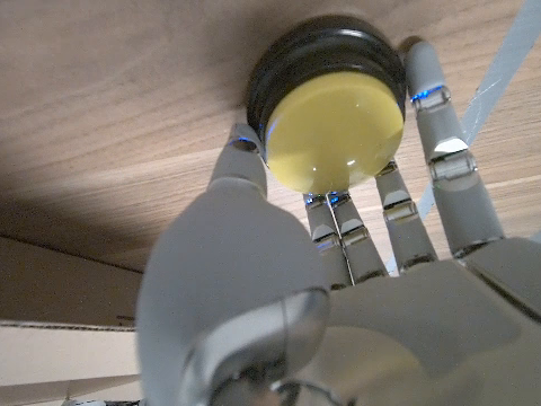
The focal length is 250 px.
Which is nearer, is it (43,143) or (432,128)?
(432,128)

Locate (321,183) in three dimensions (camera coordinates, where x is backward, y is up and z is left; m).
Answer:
(-0.136, 0.010, -0.029)

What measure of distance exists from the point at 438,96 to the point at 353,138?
0.126ft

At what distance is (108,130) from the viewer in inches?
6.08

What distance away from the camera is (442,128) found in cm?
9.3

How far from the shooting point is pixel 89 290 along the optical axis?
0.799ft

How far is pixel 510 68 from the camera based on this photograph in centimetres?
12.6

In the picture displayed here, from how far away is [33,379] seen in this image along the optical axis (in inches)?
8.02

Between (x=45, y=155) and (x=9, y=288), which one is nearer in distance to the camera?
(x=45, y=155)

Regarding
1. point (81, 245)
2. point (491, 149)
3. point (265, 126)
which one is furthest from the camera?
point (81, 245)

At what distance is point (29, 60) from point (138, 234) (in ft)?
0.48

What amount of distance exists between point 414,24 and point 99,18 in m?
0.13

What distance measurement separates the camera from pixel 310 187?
139mm

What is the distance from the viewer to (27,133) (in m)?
0.15

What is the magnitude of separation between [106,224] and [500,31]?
293mm

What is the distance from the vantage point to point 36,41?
11.9cm

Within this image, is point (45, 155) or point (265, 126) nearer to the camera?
point (265, 126)

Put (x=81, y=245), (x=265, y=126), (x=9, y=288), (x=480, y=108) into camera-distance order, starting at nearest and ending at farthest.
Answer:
1. (x=265, y=126)
2. (x=480, y=108)
3. (x=9, y=288)
4. (x=81, y=245)

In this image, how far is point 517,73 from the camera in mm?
129

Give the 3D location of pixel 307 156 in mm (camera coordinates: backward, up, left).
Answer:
(-123, 21, -19)

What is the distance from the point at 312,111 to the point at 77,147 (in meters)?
0.14

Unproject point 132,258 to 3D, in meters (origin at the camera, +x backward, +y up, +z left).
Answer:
(-0.289, -0.056, 0.144)

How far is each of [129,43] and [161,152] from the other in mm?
60
